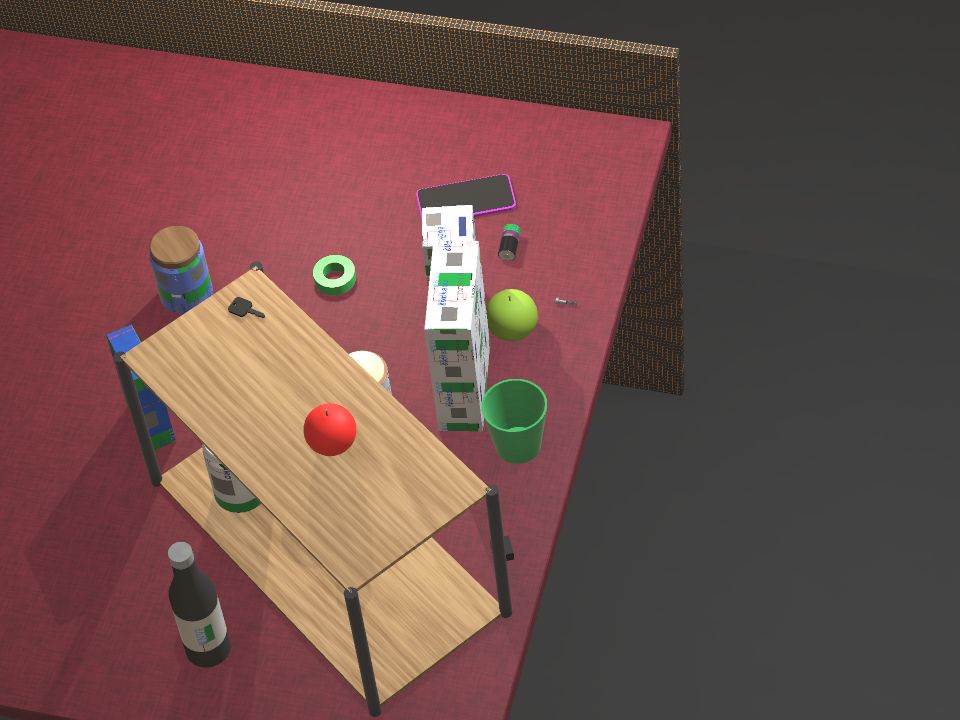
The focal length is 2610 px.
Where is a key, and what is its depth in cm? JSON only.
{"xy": [243, 308], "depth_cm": 341.3}
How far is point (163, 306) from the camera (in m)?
3.799
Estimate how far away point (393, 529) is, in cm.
319.0
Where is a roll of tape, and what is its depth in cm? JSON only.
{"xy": [338, 283], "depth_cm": 377.7}
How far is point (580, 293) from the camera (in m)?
3.759
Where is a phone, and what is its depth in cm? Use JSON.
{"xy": [473, 193], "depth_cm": 387.7}
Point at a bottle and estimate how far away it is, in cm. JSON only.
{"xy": [197, 610], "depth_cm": 331.4}
